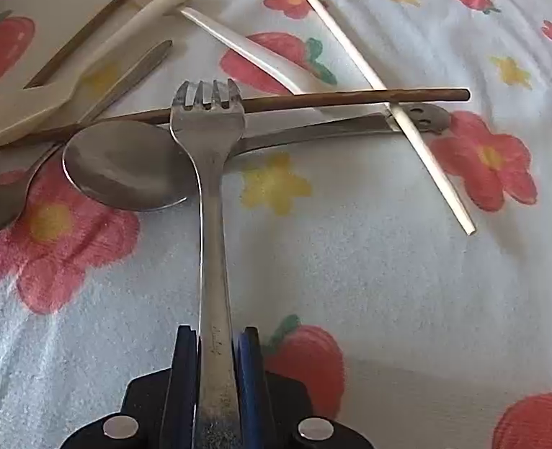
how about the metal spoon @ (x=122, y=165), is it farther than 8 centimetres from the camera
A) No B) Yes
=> B
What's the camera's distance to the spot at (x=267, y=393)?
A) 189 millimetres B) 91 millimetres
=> B
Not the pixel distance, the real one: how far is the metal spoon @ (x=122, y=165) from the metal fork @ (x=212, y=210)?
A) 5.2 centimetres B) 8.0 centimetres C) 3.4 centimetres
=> C
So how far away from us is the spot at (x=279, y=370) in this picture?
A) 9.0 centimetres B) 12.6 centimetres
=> B
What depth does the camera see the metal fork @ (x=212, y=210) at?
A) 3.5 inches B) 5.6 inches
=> B
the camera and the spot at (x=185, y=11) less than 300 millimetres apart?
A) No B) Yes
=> B
